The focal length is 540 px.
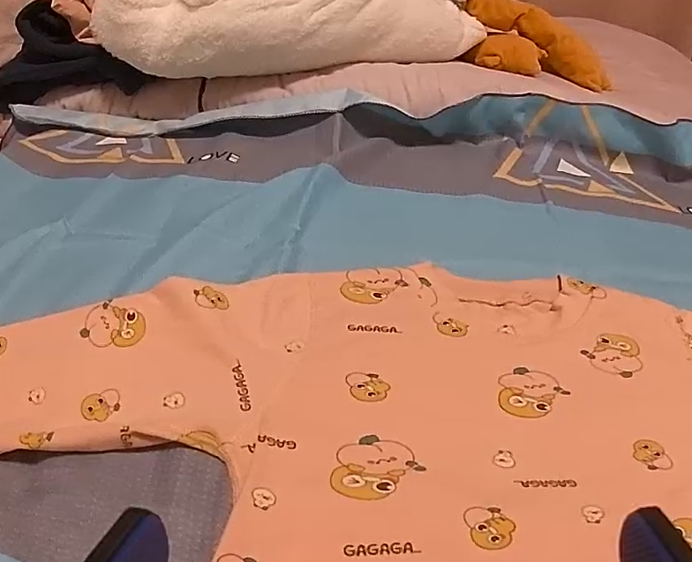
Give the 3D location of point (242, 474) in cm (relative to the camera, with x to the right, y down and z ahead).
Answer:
(-5.4, 9.6, 25.8)

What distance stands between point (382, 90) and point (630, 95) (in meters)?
0.46

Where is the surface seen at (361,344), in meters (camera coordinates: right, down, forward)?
(0.010, 0.041, 0.346)

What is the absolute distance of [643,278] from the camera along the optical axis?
0.43m

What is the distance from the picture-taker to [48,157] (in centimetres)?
58.2

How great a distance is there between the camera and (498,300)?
15.51 inches

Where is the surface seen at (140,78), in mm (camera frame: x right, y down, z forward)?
(-276, -276, 656)

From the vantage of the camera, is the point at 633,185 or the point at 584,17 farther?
the point at 584,17

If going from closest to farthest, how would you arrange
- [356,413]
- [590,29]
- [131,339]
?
[356,413] → [131,339] → [590,29]

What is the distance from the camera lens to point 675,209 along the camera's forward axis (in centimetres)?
56.8

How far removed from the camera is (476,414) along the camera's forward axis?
299mm

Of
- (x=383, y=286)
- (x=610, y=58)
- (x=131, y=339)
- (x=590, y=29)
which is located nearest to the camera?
(x=131, y=339)

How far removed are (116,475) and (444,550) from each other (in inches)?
6.83

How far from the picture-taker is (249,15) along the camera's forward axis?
0.58 metres

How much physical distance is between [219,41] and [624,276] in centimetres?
51.0

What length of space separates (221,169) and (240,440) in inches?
14.13

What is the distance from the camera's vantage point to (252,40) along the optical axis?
0.60 meters

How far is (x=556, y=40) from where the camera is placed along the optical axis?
2.544 ft

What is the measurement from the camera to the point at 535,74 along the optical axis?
774 mm

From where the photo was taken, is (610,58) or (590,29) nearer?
(610,58)

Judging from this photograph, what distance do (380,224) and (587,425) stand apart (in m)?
0.25

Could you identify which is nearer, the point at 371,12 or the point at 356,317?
the point at 356,317

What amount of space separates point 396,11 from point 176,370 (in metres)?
0.56
